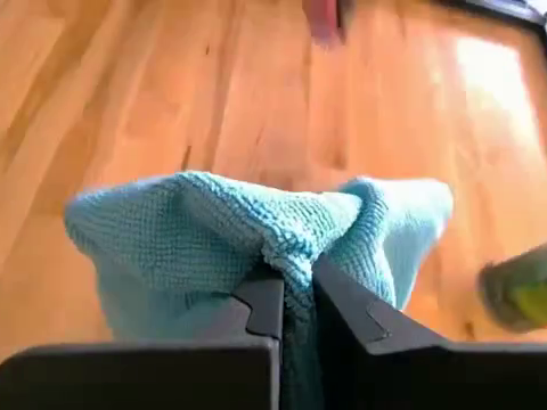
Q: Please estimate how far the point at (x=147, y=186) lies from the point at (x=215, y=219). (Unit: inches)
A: About 0.9 inches, straight-line.
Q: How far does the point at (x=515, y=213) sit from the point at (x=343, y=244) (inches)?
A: Approximately 15.4 inches.
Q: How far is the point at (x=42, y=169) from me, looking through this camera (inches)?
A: Estimated at 12.0 inches.
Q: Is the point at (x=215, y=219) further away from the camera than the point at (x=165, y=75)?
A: no
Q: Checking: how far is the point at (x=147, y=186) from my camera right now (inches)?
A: Its depth is about 4.0 inches.
